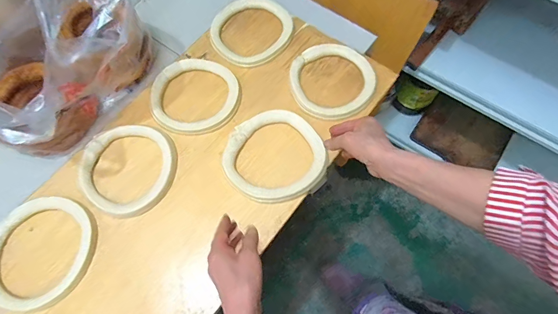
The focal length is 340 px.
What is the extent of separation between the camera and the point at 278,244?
133.2cm

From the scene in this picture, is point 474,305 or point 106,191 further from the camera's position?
point 474,305

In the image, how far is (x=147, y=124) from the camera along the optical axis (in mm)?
690

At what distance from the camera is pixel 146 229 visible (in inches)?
23.77

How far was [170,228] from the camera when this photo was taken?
606 millimetres

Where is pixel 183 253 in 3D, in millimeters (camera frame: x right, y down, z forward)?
(-166, 167, 593)

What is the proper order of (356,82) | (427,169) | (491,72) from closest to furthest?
(427,169), (356,82), (491,72)

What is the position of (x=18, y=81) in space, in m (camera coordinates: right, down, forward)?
(-0.518, -0.151, 0.681)

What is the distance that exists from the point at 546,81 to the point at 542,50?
0.329 ft

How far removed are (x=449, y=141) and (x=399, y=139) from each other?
0.20m

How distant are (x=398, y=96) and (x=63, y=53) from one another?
117.0cm

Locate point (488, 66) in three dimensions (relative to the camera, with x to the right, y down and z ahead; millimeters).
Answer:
(677, -291, 1105)

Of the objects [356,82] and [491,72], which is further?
[491,72]

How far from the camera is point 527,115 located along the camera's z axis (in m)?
1.15

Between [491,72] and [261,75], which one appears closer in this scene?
[261,75]

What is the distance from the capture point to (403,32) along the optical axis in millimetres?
1053

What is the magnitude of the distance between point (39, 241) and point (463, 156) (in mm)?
1427

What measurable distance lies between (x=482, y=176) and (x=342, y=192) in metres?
1.00

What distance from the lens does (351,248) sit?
1.32 metres

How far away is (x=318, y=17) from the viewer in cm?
81.7

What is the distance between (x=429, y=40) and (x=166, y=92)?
0.85m

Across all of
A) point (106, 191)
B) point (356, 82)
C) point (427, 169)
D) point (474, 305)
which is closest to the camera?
point (427, 169)

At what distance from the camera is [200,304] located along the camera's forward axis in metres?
0.56
